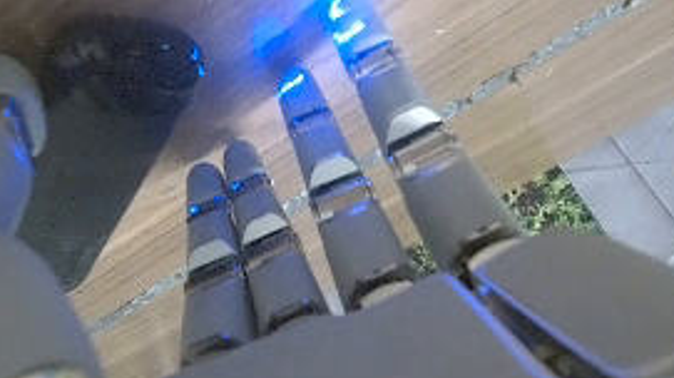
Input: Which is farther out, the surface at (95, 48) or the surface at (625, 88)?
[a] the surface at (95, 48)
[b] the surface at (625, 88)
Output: b
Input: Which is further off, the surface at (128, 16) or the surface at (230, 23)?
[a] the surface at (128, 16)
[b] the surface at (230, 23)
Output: b
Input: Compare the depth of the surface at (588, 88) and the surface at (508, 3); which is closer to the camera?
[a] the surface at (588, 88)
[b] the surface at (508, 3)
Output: b
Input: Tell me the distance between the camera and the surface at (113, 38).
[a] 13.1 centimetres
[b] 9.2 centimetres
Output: a
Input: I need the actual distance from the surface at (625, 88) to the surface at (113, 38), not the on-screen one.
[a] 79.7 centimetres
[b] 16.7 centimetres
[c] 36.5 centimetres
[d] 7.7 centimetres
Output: c
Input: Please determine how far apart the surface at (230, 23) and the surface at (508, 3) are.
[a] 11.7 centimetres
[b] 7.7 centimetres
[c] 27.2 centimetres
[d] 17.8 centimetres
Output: a
